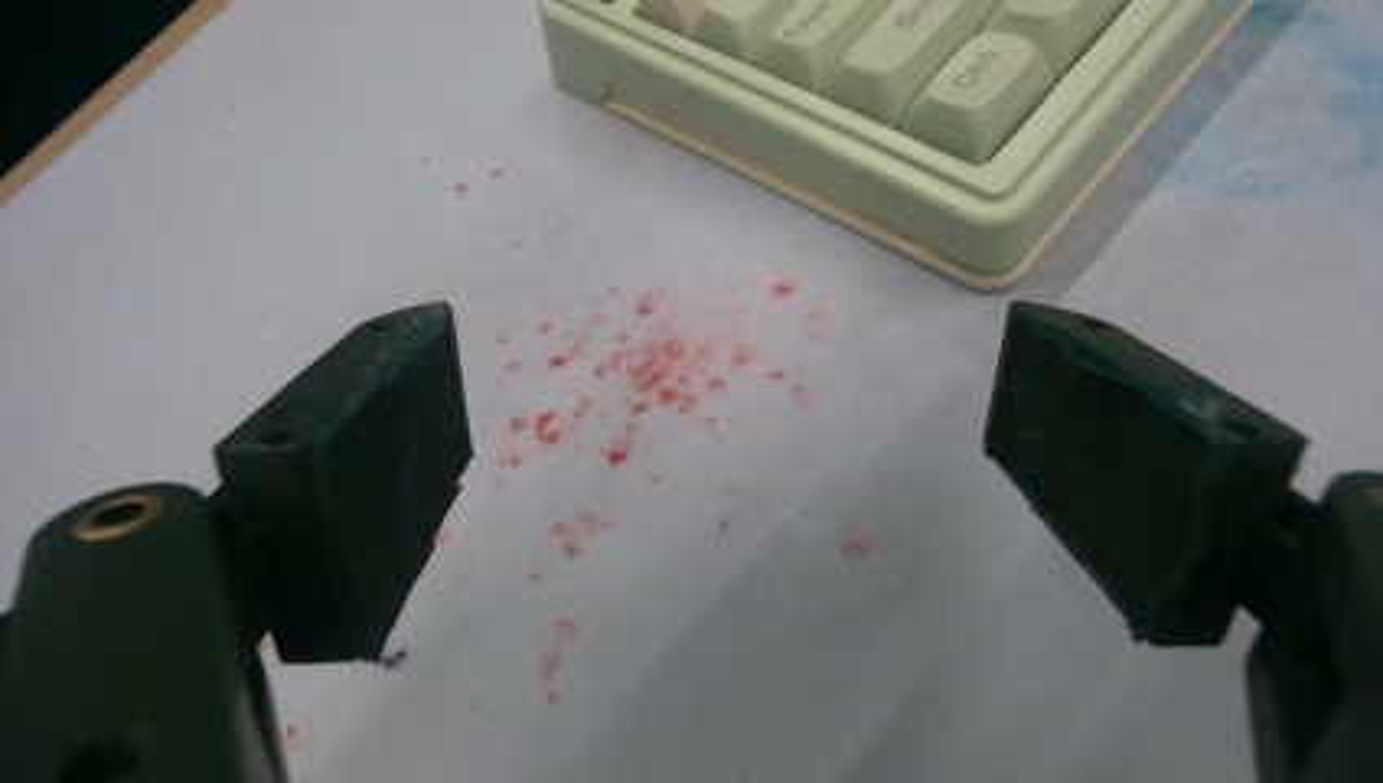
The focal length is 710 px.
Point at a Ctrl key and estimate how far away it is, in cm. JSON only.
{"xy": [996, 79], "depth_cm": 12.3}
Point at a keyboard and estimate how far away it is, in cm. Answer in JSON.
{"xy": [937, 119], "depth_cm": 12.6}
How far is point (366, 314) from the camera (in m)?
0.198
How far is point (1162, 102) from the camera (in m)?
0.138
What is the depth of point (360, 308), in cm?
20.0
